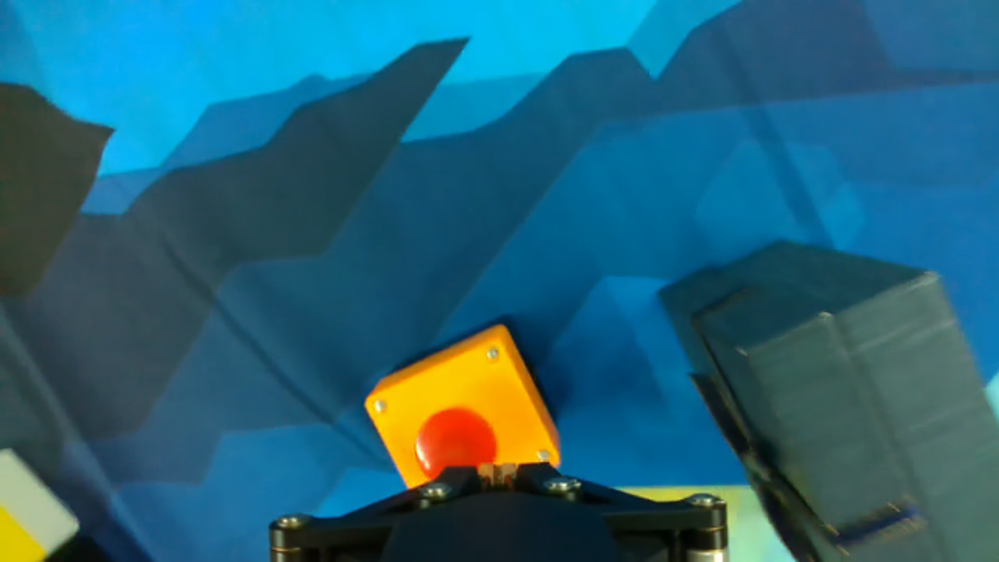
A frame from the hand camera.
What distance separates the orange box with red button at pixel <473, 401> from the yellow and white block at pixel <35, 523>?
Roughly 11.9 inches.
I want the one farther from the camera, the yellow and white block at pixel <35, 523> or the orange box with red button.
the yellow and white block
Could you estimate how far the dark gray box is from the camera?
Approximately 10.1 inches.
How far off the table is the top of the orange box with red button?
It reaches 3.4 inches.
